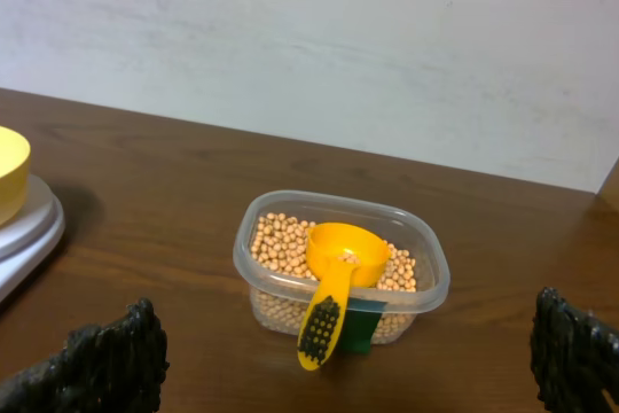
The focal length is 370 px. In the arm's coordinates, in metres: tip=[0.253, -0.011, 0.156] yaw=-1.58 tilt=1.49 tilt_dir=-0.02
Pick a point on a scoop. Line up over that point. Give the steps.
Scoop: pixel (338, 241)
Where the gripper would land: below the picture
Error right in the picture ≈ 0.017 m
Error up in the picture ≈ 0.190 m
Picture right, in the arm's axes = (cos(yaw), sin(yaw)) = (cos(-1.58), sin(-1.58)) = (-0.009, -1.000)
Picture up, in the arm's axes = (-sin(yaw), cos(yaw)) = (1.000, -0.009)
Move = error right * picture right + error up * picture up = 0.017 * (-0.009, -1.000) + 0.190 * (1.000, -0.009) = (0.190, -0.019) m
New position = tip + move = (0.253, -0.011) + (0.190, -0.019) = (0.443, -0.030) m
Distance to move = sqrt(0.190^2 + (-0.019)^2) = 0.191 m
Lined up before the move (within 0.02 m)? 0.191 >= 0.02, so no
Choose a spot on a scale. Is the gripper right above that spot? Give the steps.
Scale: pixel (13, 248)
Where the gripper would land: below the picture
Error right in the picture ≈ -0.217 m
Error up in the picture ≈ 0.149 m
Picture right, in the arm's axes = (cos(yaw), sin(yaw)) = (cos(-1.58), sin(-1.58)) = (-0.009, -1.000)
Picture up, in the arm's axes = (-sin(yaw), cos(yaw)) = (1.000, -0.009)
Move = error right * picture right + error up * picture up = -0.217 * (-0.009, -1.000) + 0.149 * (1.000, -0.009) = (0.151, 0.216) m
New position = tip + move = (0.253, -0.011) + (0.151, 0.216) = (0.404, 0.205) m
Distance to move = sqrt(0.151^2 + 0.216^2) = 0.264 m
Lined up (within 0.02 m)? 0.264 >= 0.02, so no
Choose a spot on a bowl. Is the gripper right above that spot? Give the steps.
Bowl: pixel (2, 145)
Where the gripper would land: below the picture
Error right in the picture ≈ -0.259 m
Error up in the picture ≈ 0.209 m
Picture right, in the arm's axes = (cos(yaw), sin(yaw)) = (cos(-1.58), sin(-1.58)) = (-0.009, -1.000)
Picture up, in the arm's axes = (-sin(yaw), cos(yaw)) = (1.000, -0.009)
Move = error right * picture right + error up * picture up = -0.259 * (-0.009, -1.000) + 0.209 * (1.000, -0.009) = (0.211, 0.257) m
New position = tip + move = (0.253, -0.011) + (0.211, 0.257) = (0.464, 0.246) m
Distance to move = sqrt(0.211^2 + 0.257^2) = 0.333 m
Lined up (within 0.02 m)? 0.333 >= 0.02, so no
